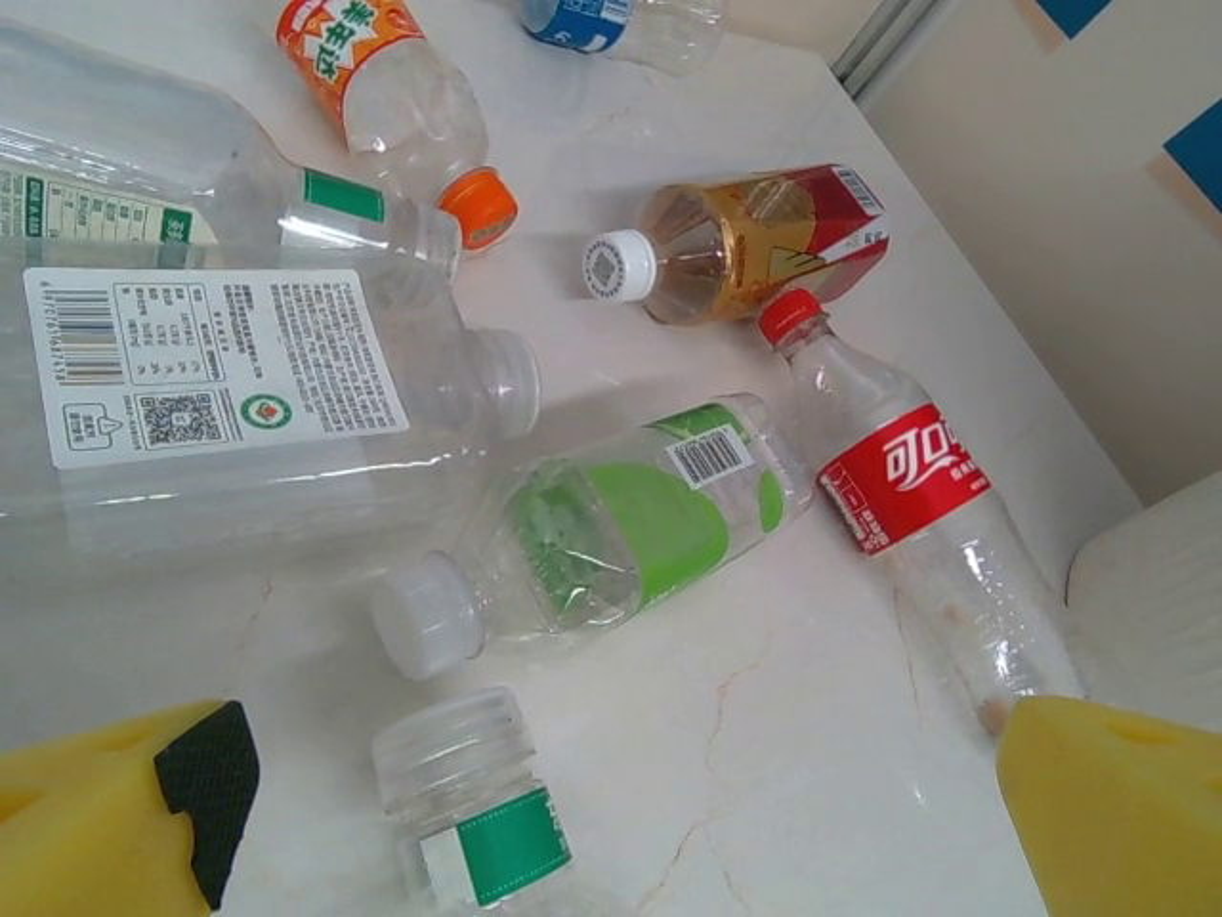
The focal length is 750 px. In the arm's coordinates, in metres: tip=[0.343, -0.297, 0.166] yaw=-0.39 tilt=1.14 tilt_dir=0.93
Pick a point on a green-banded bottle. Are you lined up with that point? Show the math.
Green-banded bottle: pixel (468, 805)
Where the gripper would land if lowered straight down: (363, 875)
Error right in the image ≈ 0.013 m
Error up in the image ≈ 0.012 m
Image right, in the arm's axes = (cos(yaw), sin(yaw)) = (cos(-0.39), sin(-0.39)) = (0.925, -0.380)
Image up, in the arm's axes = (-sin(yaw), cos(yaw)) = (0.380, 0.925)
Move = error right × image right + error up × image up = 0.013 × (0.925, -0.380) + 0.012 × (0.380, 0.925) = (0.017, 0.006) m
Target = tip + move = (0.343, -0.297) + (0.017, 0.006) = (0.360, -0.291) m
Distance to move = √(0.017² + 0.006²) = 0.018 m
Lined up (within 0.02 m)? 0.018 < 0.02, so yes
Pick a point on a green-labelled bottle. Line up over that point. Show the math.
Green-labelled bottle: pixel (611, 526)
Where the gripper would land if lowered straight down: (363, 875)
Error right in the image ≈ 0.043 m
Error up in the image ≈ 0.089 m
Image right, in the arm's axes = (cos(yaw), sin(yaw)) = (cos(-0.39), sin(-0.39)) = (0.925, -0.380)
Image up, in the arm's axes = (-sin(yaw), cos(yaw)) = (0.380, 0.925)
Move = error right × image right + error up × image up = 0.043 × (0.925, -0.380) + 0.089 × (0.380, 0.925) = (0.074, 0.066) m
Target = tip + move = (0.343, -0.297) + (0.074, 0.066) = (0.417, -0.231) m
Distance to move = √(0.074² + 0.066²) = 0.099 m
Lined up already (within 0.02 m)? 0.099 ≥ 0.02, so no
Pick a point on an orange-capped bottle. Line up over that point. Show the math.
Orange-capped bottle: pixel (392, 98)
Where the gripper would land if lowered straight down: (363, 875)
Error right in the image ≈ -0.052 m (measured in the arm's xy plane; from this camera angle, the point appears right of the landing spot)
Error up in the image ≈ 0.260 m
Image right, in the arm's axes = (cos(yaw), sin(yaw)) = (cos(-0.39), sin(-0.39)) = (0.925, -0.380)
Image up, in the arm's axes = (-sin(yaw), cos(yaw)) = (0.380, 0.925)
Move = error right × image right + error up × image up = -0.052 × (0.925, -0.380) + 0.260 × (0.380, 0.925) = (0.051, 0.260) m
Target = tip + move = (0.343, -0.297) + (0.051, 0.260) = (0.394, -0.037) m
Distance to move = √(0.051² + 0.260²) = 0.265 m
Lined up already (within 0.02 m)? 0.265 ≥ 0.02, so no
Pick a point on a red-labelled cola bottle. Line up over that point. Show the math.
Red-labelled cola bottle: pixel (917, 518)
Where the gripper would land if lowered straight down: (363, 875)
Error right in the image ≈ 0.194 m
Error up in the image ≈ 0.139 m
Image right, in the arm's axes = (cos(yaw), sin(yaw)) = (cos(-0.39), sin(-0.39)) = (0.925, -0.380)
Image up, in the arm's axes = (-sin(yaw), cos(yaw)) = (0.380, 0.925)
Move = error right × image right + error up × image up = 0.194 × (0.925, -0.380) + 0.139 × (0.380, 0.925) = (0.232, 0.055) m
Target = tip + move = (0.343, -0.297) + (0.232, 0.055) = (0.575, -0.242) m
Distance to move = √(0.232² + 0.055²) = 0.238 m
Lined up already (within 0.02 m)? 0.238 ≥ 0.02, so no
